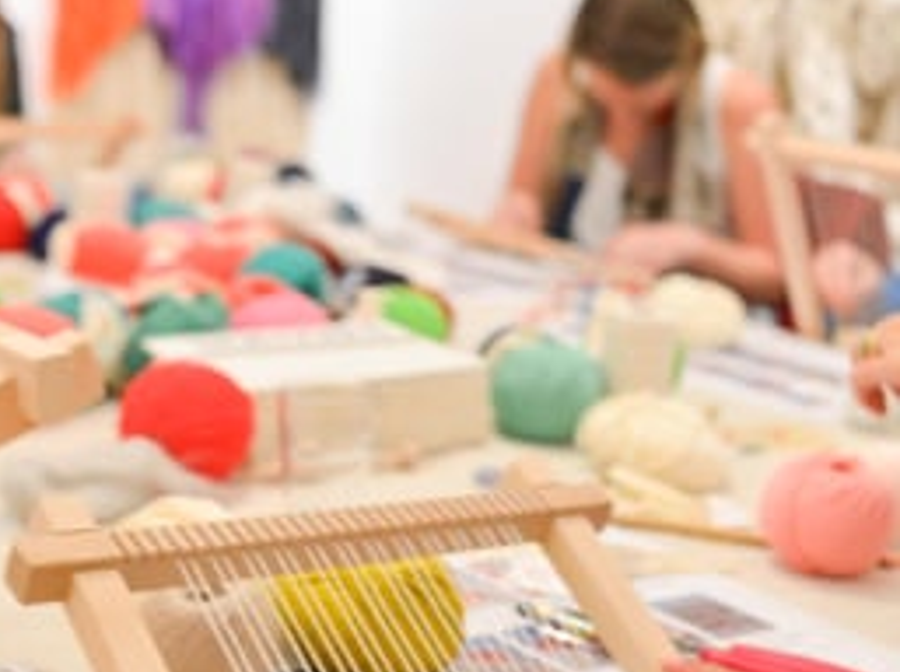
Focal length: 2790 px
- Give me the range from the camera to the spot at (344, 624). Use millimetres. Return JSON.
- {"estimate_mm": 1468}
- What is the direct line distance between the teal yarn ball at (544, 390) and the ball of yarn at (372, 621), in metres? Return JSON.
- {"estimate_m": 0.549}
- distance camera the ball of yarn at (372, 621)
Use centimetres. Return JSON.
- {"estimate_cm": 148.0}
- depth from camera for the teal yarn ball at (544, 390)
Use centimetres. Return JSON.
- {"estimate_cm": 199.7}
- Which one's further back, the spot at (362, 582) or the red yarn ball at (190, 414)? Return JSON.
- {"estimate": "red yarn ball at (190, 414)"}
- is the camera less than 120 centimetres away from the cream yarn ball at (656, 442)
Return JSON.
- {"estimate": false}
